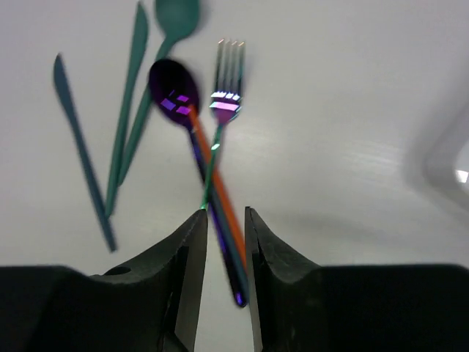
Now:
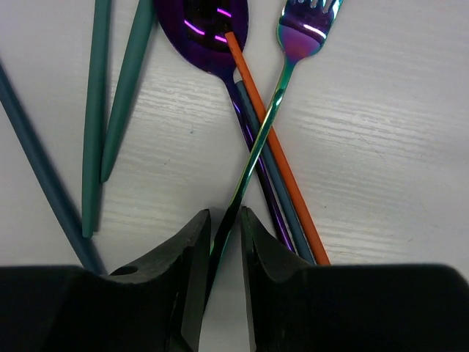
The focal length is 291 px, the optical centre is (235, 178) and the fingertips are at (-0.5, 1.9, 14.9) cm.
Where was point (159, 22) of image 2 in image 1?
[154, 98]
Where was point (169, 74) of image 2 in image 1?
[158, 127]
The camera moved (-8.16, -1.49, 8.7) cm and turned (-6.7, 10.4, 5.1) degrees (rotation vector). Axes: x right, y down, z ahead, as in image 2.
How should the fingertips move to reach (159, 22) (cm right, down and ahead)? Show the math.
Same point in image 1: (154, 98)
Lens distortion: small
Without the rotation = (154, 98) rotated by (6.7, -10.4, -5.1) degrees = (79, 63)
Parallax in x = 79 − 159 = -80 px
Pixels from centre = 79 − 235 = -156 px
Depth = (focal length × move right − pixels from centre × move ahead) ÷ parallax = (291 × (-8.16) − (-156) × 8.7) ÷ (-80) = (-2374.56 − (-1357.2)) ÷ (-80) = -1017.36 ÷ (-80) = 12.7 cm
Right of the camera = (x − centre x) × depth ÷ focal length = (159 − 235) × 12.7 ÷ 291 = -3.3 cm
Down from the camera = (y − centre y) × depth ÷ focal length = (22 − 178) × 12.7 ÷ 291 = -6.8 cm
Offset = (right, down, depth) − fingertips = (-3.3, -6.8, 12.7) − (-0.5, 1.9, 14.9) = (-2.8, -8.7, -2.2) cm
Between the fingers? no
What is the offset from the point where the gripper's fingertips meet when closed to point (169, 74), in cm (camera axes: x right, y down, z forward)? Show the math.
Same point in image 1: (158, 127)
Lens distortion: small
Without the rotation = (158, 127) rotated by (6.7, -10.4, -5.1) degrees = (88, 96)
Parallax in x = 88 − 169 = -81 px
Pixels from centre = 88 − 235 = -147 px
Depth = (focal length × move right − pixels from centre × move ahead) ÷ parallax = (291 × (-8.16) − (-147) × 8.7) ÷ (-81) = (-2374.56 − (-1278.9)) ÷ (-81) = -1095.66 ÷ (-81) = 13.5 cm
Right of the camera = (x − centre x) × depth ÷ focal length = (169 − 235) × 13.5 ÷ 291 = -3.1 cm
Down from the camera = (y − centre y) × depth ÷ focal length = (74 − 178) × 13.5 ÷ 291 = -4.8 cm
Offset = (right, down, depth) − fingertips = (-3.1, -4.8, 13.5) − (-0.5, 1.9, 14.9) = (-2.6, -6.7, -1.4) cm
Between the fingers? no
